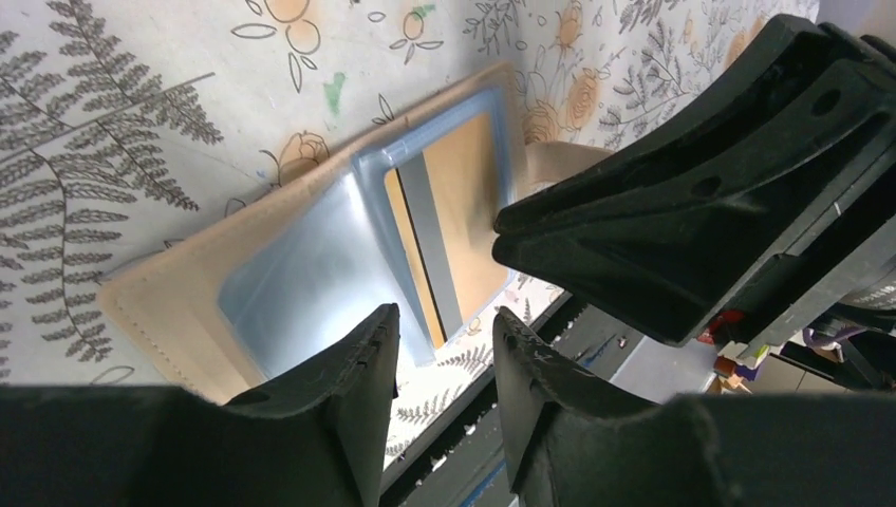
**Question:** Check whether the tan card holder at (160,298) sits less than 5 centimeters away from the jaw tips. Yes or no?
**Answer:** no

